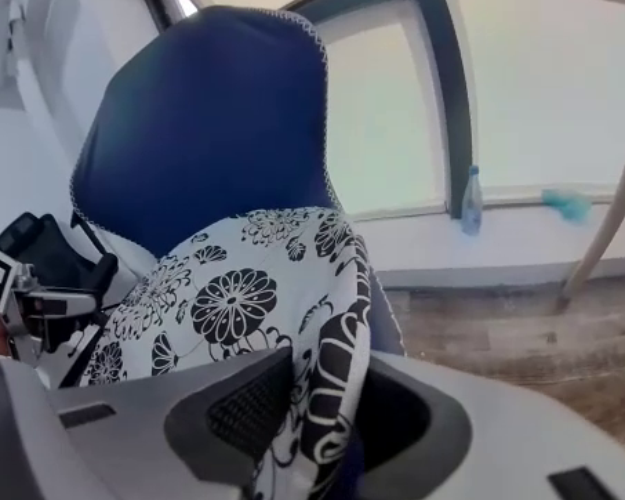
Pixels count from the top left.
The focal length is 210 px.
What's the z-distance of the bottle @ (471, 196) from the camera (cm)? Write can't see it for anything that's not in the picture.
53

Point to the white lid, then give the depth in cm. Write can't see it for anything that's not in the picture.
can't see it

